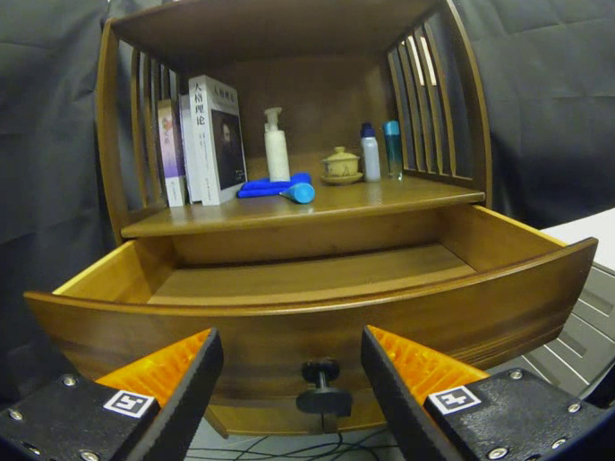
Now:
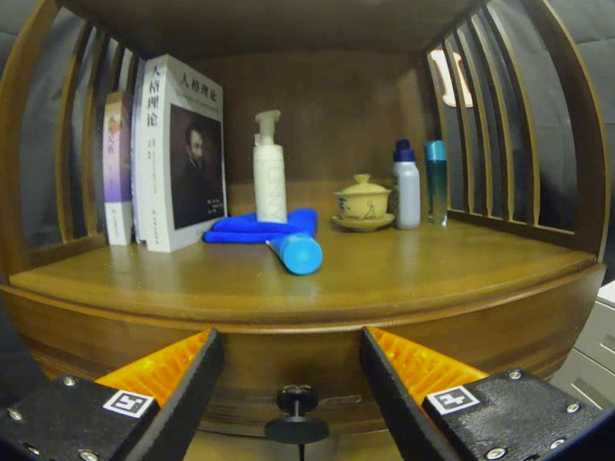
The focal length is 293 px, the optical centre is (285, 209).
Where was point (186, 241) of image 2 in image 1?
[227, 197]
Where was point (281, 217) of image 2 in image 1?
[286, 178]
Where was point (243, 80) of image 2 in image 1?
[251, 82]
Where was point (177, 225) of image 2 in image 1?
[222, 187]
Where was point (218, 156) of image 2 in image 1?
[239, 139]
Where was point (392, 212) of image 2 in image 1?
[361, 171]
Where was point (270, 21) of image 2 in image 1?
[268, 41]
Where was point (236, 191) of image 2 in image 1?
[253, 163]
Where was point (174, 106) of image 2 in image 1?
[212, 110]
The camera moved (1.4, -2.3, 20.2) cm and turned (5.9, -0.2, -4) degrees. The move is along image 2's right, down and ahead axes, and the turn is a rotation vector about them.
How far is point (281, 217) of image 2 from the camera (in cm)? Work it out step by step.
Match in image 1: (286, 178)
Lens distortion: small
Corrected for the turn = (286, 178) rotated by (-5.9, 0.2, 4) degrees = (288, 208)
Shift in y = 208 − 217 = -9 px, too small to triangulate
Depth by eye ≈ 40.8 cm
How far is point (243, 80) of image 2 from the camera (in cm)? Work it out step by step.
Match in image 1: (251, 82)
Lens distortion: too large to triangulate
Depth by eye ≈ 48.8 cm
